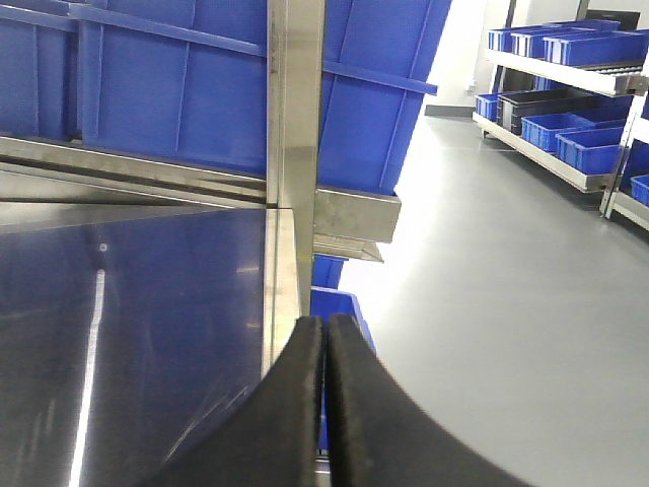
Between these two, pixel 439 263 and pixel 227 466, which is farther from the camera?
pixel 439 263

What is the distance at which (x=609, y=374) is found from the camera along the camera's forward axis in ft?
5.30

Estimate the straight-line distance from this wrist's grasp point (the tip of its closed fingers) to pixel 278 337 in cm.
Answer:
28.7

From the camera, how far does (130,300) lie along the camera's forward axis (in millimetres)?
433

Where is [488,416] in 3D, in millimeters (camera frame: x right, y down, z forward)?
(453, 532, 1411)

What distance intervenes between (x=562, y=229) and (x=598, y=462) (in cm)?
163.5

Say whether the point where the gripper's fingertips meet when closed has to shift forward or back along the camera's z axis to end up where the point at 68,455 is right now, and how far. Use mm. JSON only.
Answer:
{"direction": "forward", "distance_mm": 162}

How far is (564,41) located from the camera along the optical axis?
320.9 cm

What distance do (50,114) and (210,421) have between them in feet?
1.78

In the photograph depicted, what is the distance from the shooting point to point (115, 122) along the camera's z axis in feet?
2.20

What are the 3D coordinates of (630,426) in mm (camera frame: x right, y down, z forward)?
(849, 561, 1413)

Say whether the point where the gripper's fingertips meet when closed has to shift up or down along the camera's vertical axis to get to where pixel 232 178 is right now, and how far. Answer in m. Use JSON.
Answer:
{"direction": "up", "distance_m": 0.095}

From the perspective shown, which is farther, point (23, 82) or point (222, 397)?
point (23, 82)

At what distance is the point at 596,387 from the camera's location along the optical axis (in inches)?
61.25

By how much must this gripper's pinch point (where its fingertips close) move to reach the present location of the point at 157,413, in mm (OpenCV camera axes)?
(-105, 87, 195)

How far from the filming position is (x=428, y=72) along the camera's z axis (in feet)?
2.29

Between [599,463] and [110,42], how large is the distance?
1432 mm

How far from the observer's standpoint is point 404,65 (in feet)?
2.27

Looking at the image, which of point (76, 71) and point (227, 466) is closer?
point (227, 466)

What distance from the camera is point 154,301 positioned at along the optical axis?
0.43m

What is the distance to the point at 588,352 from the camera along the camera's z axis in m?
1.72

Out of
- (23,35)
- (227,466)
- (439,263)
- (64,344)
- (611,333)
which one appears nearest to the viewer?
(227,466)

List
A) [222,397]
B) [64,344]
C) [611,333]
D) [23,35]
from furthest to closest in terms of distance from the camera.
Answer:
[611,333] → [23,35] → [64,344] → [222,397]

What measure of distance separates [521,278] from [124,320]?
2.04m

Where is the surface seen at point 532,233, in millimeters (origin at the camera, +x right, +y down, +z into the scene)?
(1075, 42, 2627)

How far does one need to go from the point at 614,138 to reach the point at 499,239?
1.15m

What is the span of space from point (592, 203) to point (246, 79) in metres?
3.00
